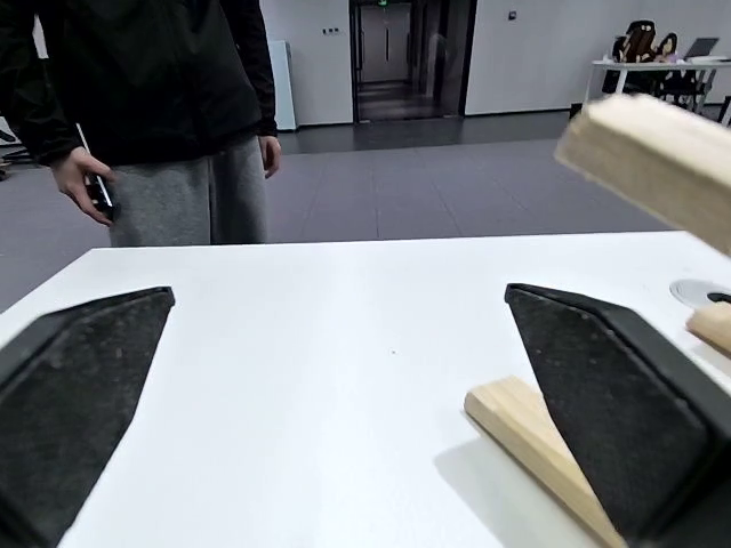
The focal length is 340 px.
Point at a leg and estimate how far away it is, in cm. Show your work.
Pixel: (237, 168)
Endpoints: (211, 191), (263, 190)
Size in pixels = √((263 - 211)² + (191 - 190)²) = 52 px
Physical size ≈ 11.2 cm
Depth = focal length · physical size / size in pixels = 340 · 11.2 / 52 = 73.2 cm
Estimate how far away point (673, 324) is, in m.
0.319
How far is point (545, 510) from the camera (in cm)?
19.0
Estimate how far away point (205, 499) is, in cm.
20.9
